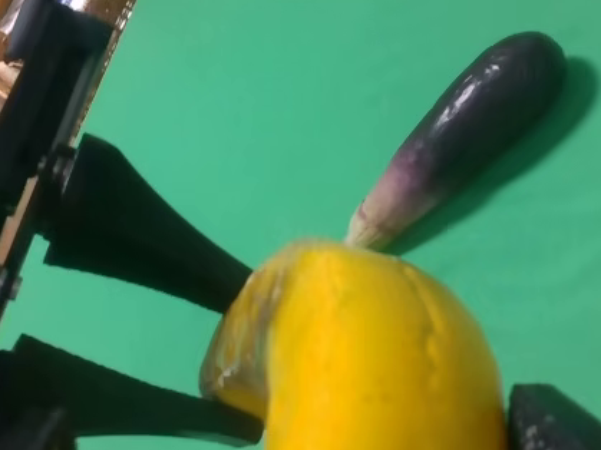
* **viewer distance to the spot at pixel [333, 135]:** 61.9 cm
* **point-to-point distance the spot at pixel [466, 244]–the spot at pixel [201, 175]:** 29.8 cm
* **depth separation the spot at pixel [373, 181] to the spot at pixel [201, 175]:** 15.6 cm
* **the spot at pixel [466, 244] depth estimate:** 49.3 cm
